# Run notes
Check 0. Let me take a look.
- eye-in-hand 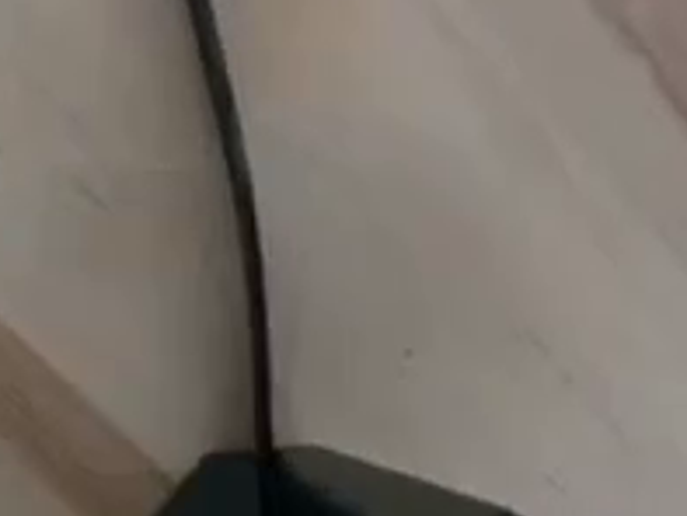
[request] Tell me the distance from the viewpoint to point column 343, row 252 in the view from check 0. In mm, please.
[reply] 98
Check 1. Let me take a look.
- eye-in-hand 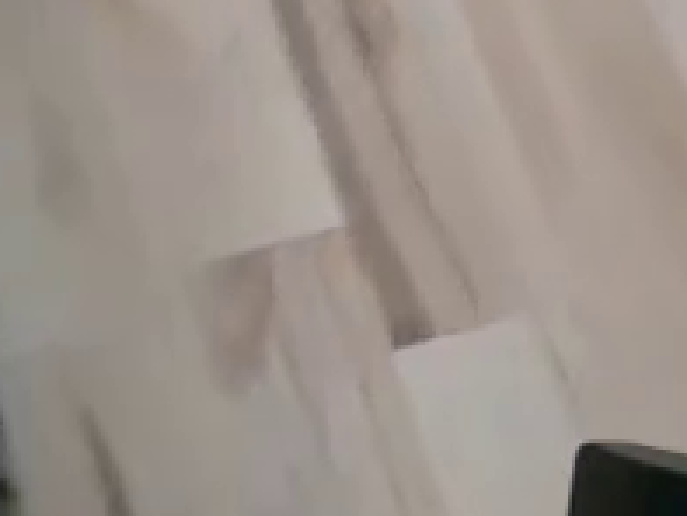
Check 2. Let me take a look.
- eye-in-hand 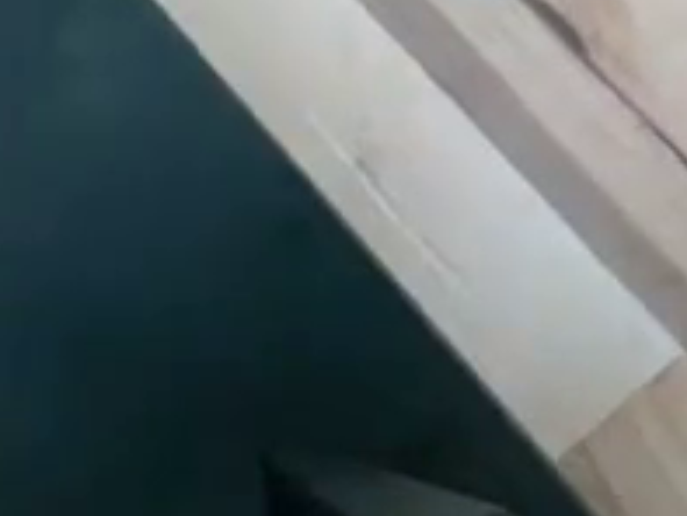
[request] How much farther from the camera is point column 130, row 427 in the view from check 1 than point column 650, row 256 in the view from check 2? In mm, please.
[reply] 77
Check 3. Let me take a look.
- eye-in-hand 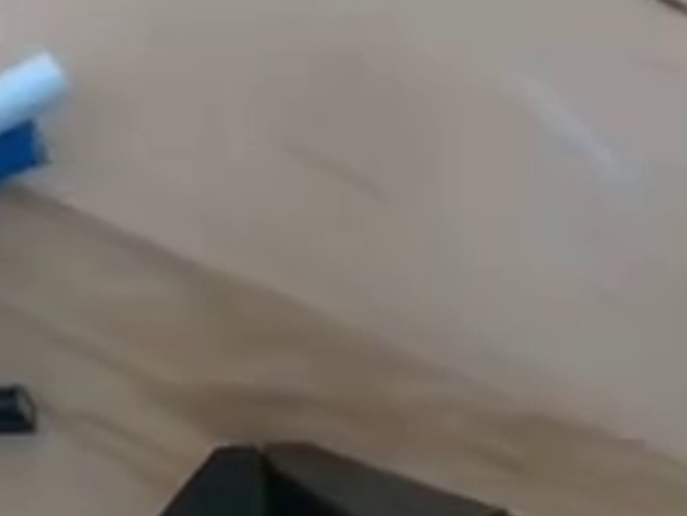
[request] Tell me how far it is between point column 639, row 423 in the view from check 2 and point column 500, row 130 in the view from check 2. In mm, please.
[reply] 46
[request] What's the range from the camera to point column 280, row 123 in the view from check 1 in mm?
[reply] 273
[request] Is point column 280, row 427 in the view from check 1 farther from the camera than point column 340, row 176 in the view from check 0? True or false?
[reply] True.
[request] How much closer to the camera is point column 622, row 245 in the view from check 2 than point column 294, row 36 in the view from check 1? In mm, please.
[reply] 111
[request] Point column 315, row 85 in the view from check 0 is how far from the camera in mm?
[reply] 94
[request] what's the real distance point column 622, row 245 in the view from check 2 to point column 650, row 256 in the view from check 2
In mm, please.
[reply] 4
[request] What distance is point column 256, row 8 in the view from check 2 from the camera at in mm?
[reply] 166
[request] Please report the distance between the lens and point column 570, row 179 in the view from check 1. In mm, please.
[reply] 278
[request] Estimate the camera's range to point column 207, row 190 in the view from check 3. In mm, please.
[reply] 107
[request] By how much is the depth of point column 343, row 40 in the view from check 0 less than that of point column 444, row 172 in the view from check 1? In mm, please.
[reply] 181
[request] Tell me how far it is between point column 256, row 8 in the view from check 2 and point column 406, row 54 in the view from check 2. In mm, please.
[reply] 23
